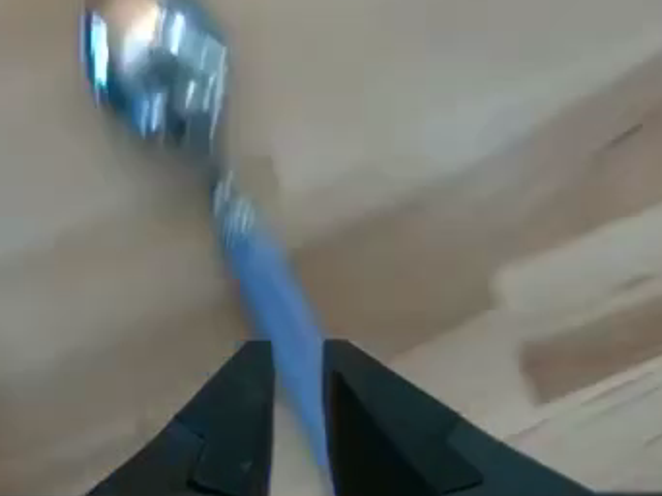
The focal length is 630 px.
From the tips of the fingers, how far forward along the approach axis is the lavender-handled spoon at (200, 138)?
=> Estimated 8.4 cm.
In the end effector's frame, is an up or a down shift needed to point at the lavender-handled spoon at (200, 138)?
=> You'd move up.
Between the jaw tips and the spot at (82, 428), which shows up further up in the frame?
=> In the frame, the jaw tips appear further up.
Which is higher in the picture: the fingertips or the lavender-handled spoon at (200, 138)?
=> In the picture, the lavender-handled spoon at (200, 138) appears higher than the fingertips.
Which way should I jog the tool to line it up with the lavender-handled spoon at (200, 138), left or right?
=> That's left.
